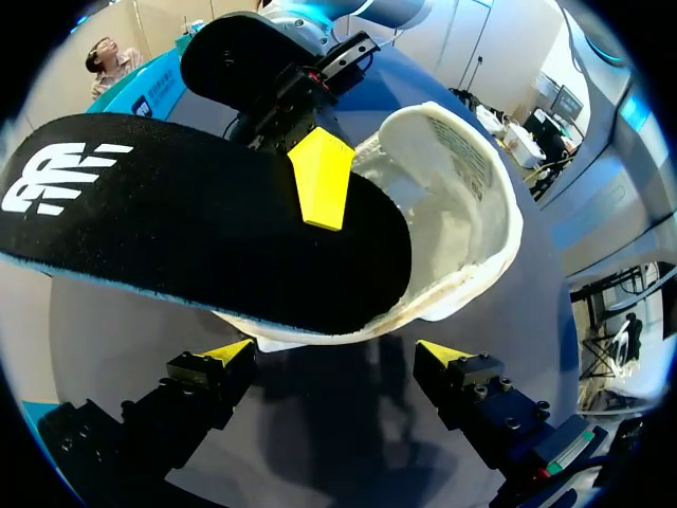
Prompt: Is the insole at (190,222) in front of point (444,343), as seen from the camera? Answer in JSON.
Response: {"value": true}

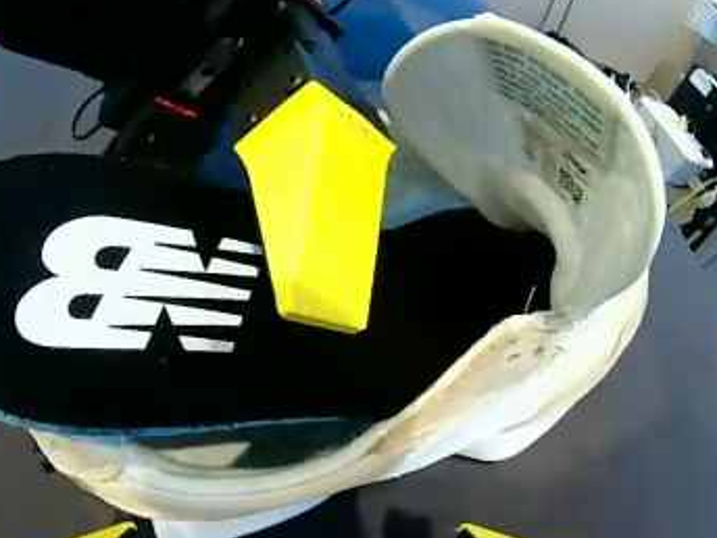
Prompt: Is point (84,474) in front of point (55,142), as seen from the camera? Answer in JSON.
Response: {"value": true}

